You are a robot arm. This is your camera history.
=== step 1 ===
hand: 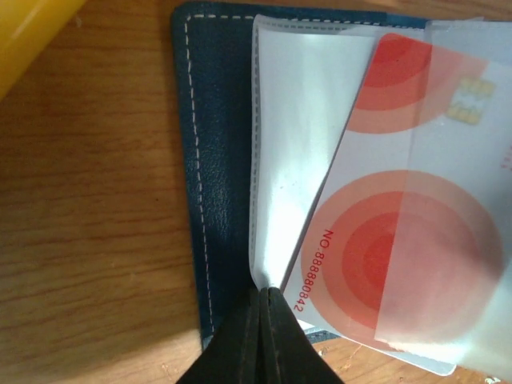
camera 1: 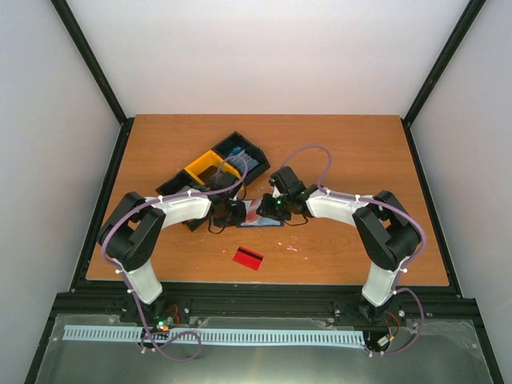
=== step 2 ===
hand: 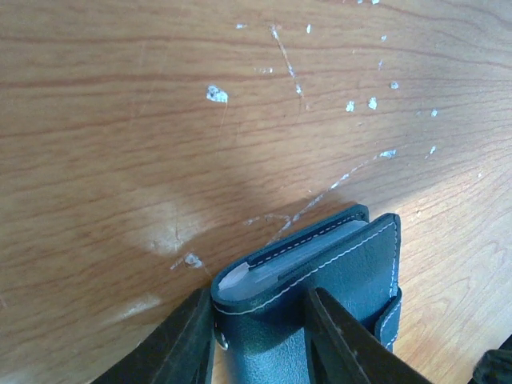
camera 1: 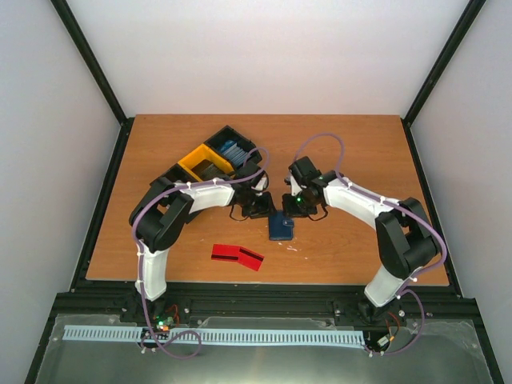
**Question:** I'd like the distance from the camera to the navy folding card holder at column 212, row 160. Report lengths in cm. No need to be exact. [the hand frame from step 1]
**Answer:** 8

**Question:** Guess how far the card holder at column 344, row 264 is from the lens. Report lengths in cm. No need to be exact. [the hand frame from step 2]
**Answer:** 10

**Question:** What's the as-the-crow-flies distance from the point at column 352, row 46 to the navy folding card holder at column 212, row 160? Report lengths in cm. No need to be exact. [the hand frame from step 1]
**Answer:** 5

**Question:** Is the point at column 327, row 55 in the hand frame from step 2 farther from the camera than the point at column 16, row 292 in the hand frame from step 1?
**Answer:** Yes.

